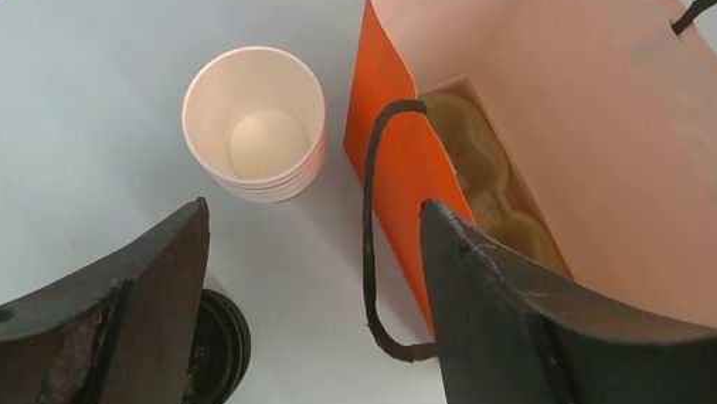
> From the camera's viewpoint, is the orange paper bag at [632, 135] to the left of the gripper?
Nope.
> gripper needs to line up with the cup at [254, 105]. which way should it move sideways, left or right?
left
